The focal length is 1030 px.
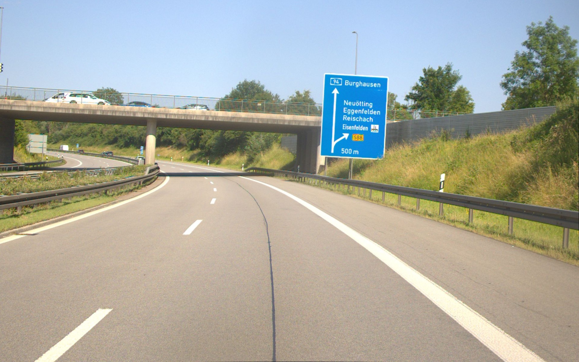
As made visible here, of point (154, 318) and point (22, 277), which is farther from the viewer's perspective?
point (22, 277)

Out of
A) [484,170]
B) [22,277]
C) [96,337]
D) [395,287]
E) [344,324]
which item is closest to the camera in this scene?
[96,337]

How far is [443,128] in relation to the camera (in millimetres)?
69548

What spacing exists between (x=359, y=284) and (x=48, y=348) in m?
5.30

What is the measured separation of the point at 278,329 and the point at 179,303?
219cm

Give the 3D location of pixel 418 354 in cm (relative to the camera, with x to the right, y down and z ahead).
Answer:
(106, 142, 836)

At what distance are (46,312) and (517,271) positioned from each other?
6816 mm

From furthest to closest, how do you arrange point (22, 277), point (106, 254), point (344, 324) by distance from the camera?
1. point (106, 254)
2. point (22, 277)
3. point (344, 324)

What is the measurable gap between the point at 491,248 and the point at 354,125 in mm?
57412

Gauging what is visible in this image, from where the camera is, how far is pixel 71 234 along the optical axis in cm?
2249

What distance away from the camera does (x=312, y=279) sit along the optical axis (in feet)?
44.4

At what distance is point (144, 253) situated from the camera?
57.7 feet

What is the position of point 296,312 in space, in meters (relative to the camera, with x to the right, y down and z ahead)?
(0.09, 1.37, 10.53)

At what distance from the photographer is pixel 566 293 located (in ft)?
39.8

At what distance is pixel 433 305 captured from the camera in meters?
11.3

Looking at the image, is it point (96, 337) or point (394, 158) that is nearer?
point (96, 337)

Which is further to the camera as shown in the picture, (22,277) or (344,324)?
(22,277)

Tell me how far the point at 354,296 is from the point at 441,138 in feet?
186

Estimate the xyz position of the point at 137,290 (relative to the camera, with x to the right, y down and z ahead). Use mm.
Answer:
(-1808, 1362, 12486)

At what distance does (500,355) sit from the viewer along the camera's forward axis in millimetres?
8257

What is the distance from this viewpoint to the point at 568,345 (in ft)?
28.4

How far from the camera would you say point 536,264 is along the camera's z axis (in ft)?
51.0

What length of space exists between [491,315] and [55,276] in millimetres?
6496
